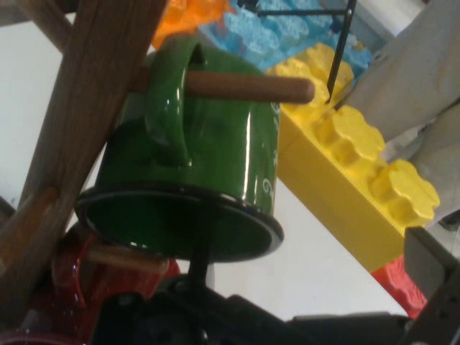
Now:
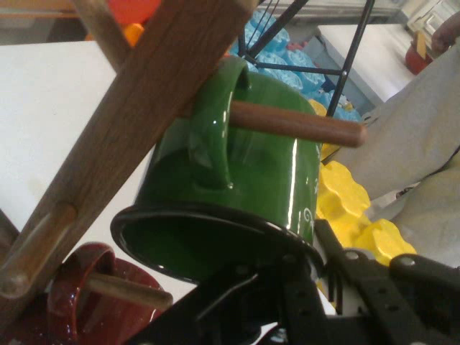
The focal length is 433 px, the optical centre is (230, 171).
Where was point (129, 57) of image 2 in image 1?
[69, 40]
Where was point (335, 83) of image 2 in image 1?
[342, 23]
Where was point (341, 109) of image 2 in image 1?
[351, 50]
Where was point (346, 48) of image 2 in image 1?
out of view
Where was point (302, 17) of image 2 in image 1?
out of view
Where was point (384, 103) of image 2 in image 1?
[395, 39]
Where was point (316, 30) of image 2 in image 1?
out of view
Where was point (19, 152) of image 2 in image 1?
[22, 134]
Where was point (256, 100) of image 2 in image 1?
[212, 65]
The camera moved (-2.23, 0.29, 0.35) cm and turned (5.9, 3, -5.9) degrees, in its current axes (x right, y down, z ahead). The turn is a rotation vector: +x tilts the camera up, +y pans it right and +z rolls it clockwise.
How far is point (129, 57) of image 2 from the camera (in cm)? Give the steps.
In image 1: (69, 40)
Lens distortion: small
Without the rotation = (69, 40) rotated by (-5.9, -3, 5.9) degrees = (60, 68)
Shift in x = 60 − 129 = -69 px
Pixels from centre = 60 − 230 = -170 px
Depth = (focal length × move right − pixels from centre × move ahead) / shift = (433 × (-2.23) − (-170) × 0.35) / (-69) = (-965.59 − (-59.5)) / (-69) = -906.09 / (-69) = 13.1 cm
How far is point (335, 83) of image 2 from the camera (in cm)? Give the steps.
In image 1: (342, 23)
Lens distortion: small
Without the rotation = (342, 23) rotated by (-5.9, -3, 5.9) degrees = (327, 83)
Shift in x = 327 − 335 = -8 px, too small to triangulate
Estimated depth ≈ 122.2 cm
